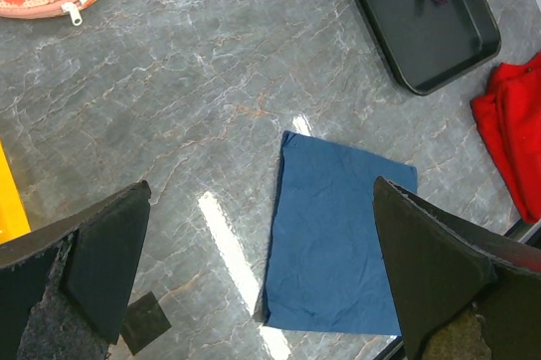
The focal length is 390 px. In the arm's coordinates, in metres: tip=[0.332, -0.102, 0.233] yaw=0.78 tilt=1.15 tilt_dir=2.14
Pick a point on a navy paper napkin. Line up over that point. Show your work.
Navy paper napkin: pixel (325, 278)
Going straight down, the gripper lands at: (159, 213)
Error right in the image ≈ 0.176 m
Error up in the image ≈ -0.066 m
Image right, in the arm's axes = (cos(yaw), sin(yaw)) = (cos(0.78), sin(0.78)) = (0.711, 0.703)
Image up, in the arm's axes = (-sin(yaw), cos(yaw)) = (-0.703, 0.711)
Move = error right * image right + error up * image up = 0.176 * (0.711, 0.703) + (-0.066) * (-0.703, 0.711) = (0.172, 0.077) m
Target = tip + move = (0.332, -0.102) + (0.172, 0.077) = (0.504, -0.025) m
Length of the move = sqrt(0.172^2 + 0.077^2) = 0.188 m
Lined up already (within 0.02 m)? 0.188 >= 0.02, so no
